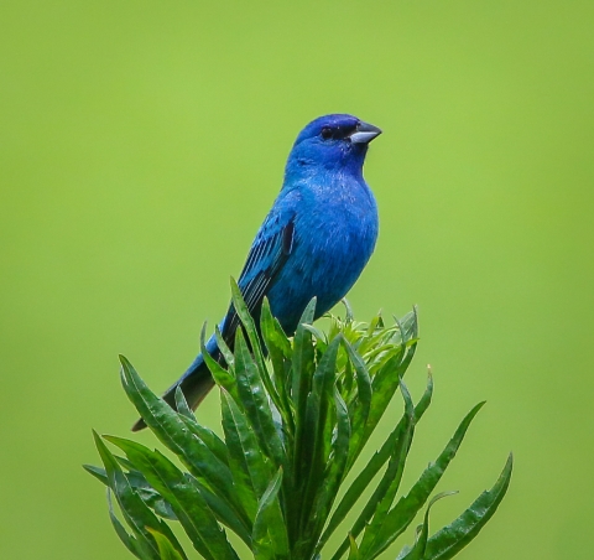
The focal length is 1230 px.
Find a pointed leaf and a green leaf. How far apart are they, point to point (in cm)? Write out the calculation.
Pointed leaf: at (373, 470), depth: about 41.4 cm
Green leaf: at (316, 433), depth: about 41.3 cm
Offset across the image: about 2.3 cm
Depth offset = 41.4 - 41.3 = 0.1 cm
Distance = sqrt(offset across the image^2 + depth offset^2) = sqrt(2.3^2 + 0.1^2) = 2.3 cm
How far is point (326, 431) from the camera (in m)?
0.41
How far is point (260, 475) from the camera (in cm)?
40.4
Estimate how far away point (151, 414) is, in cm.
41.0
